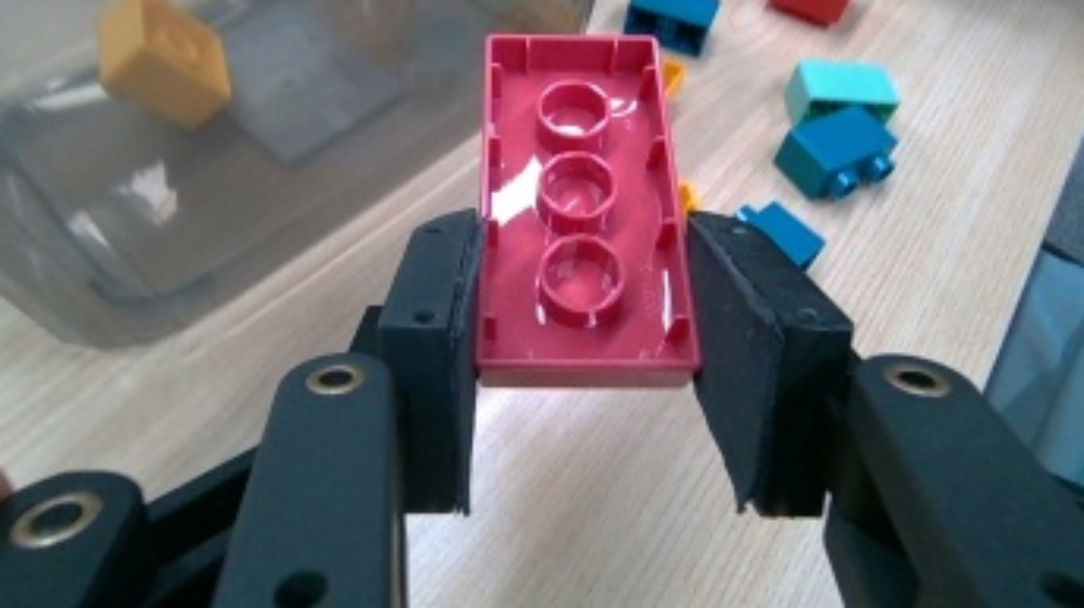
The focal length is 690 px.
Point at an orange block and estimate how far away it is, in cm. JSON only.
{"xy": [162, 55], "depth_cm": 12.0}
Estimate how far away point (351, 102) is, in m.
0.169
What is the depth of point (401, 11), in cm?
16.2
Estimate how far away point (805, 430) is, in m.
0.074
